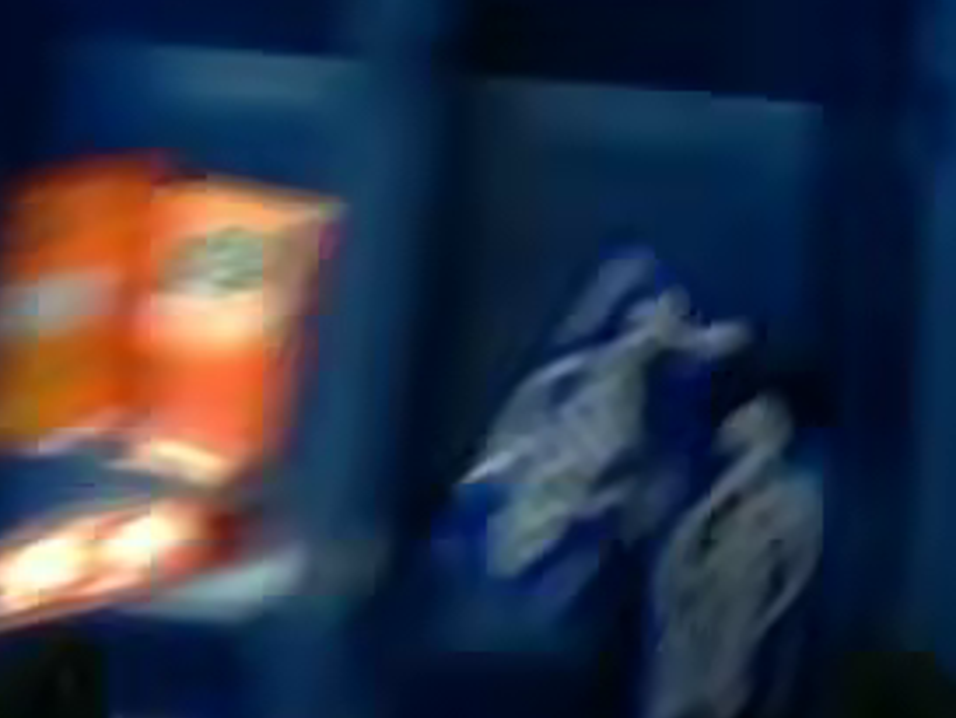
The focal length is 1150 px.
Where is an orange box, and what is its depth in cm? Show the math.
Position in the image: (54, 362)
Endpoints: (46, 448), (72, 165)
Apparent size = √((72 - 46)² + (448 - 165)²) = 284 px
Actual size ≈ 6.1 cm
Depth = focal length · actual size / apparent size = 1150 · 6.1 / 284 = 24.7 cm
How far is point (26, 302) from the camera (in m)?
0.244
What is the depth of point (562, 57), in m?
0.260
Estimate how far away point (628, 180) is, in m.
0.267
